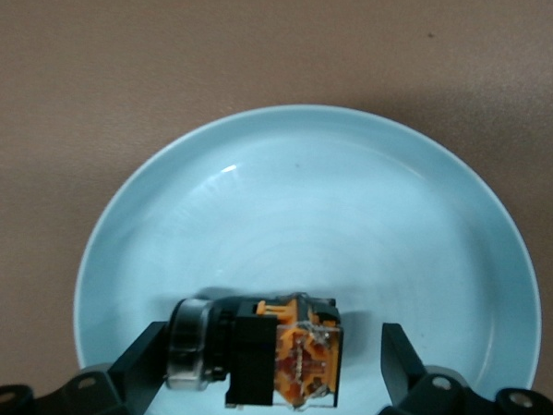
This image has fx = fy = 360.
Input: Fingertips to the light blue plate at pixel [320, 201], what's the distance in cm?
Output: Approx. 7 centimetres.
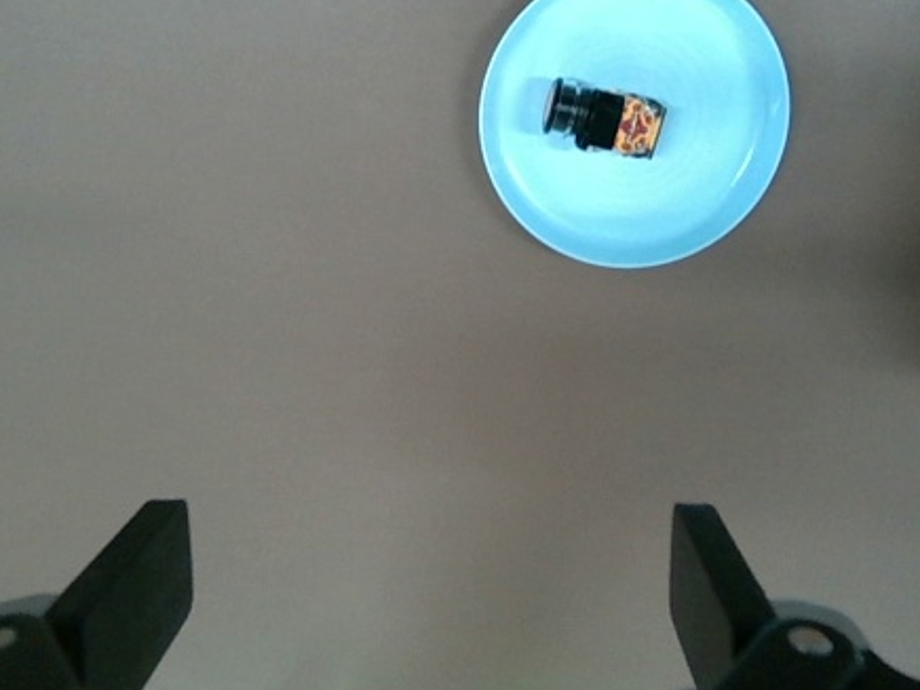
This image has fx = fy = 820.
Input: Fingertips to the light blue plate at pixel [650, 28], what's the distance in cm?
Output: Approx. 39 centimetres.
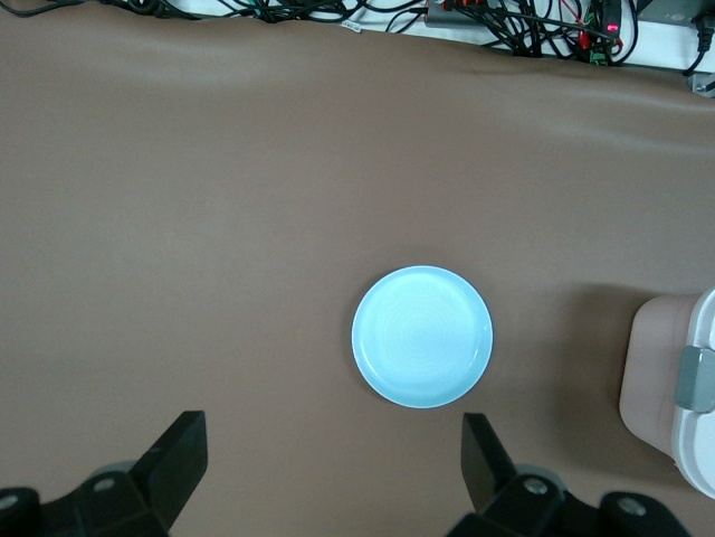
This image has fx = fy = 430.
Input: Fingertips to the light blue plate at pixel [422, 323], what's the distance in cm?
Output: Approx. 43 centimetres.
